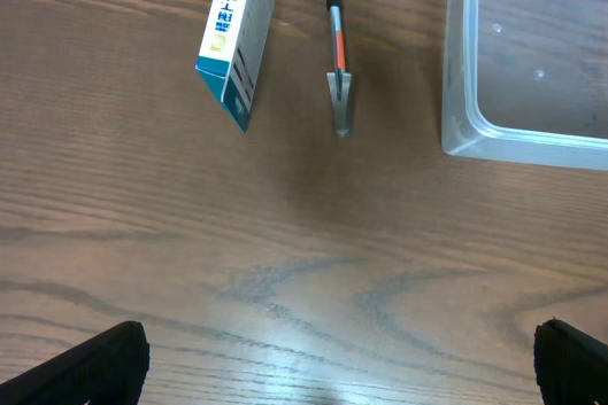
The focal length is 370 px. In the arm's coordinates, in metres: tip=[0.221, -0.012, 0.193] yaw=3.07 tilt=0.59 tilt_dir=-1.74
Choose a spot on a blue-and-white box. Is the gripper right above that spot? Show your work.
Blue-and-white box: pixel (238, 22)
Spot straight below the gripper: (332, 282)
Gap right in the image ≈ -0.065 m
Gap up in the image ≈ 0.169 m
Image right, in the arm's axes = (cos(yaw), sin(yaw)) = (cos(3.07), sin(3.07)) = (-0.997, 0.072)
Image up, in the arm's axes = (-sin(yaw), cos(yaw)) = (-0.072, -0.997)
Move = gap right × image right + gap up × image up = -0.065 × (-0.997, 0.072) + 0.169 × (-0.072, -0.997) = (0.053, -0.173) m
Target = tip + move = (0.221, -0.012) + (0.053, -0.173) = (0.274, -0.185) m
Length of the move = √(0.053² + (-0.173)²) = 0.181 m
Lined up (within 0.02 m)? 0.181 ≥ 0.02, so no
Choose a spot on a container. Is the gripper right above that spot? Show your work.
Container: pixel (580, 78)
Spot straight below the gripper: (332, 282)
Gap right in the image ≈ 0.217 m
Gap up in the image ≈ 0.180 m
Image right, in the arm's axes = (cos(yaw), sin(yaw)) = (cos(3.07), sin(3.07)) = (-0.997, 0.072)
Image up, in the arm's axes = (-sin(yaw), cos(yaw)) = (-0.072, -0.997)
Move = gap right × image right + gap up × image up = 0.217 × (-0.997, 0.072) + 0.180 × (-0.072, -0.997) = (-0.229, -0.164) m
Target = tip + move = (0.221, -0.012) + (-0.229, -0.164) = (-0.008, -0.176) m
Length of the move = √((-0.229)² + (-0.164)²) = 0.282 m
Lined up (within 0.02 m)? 0.282 ≥ 0.02, so no
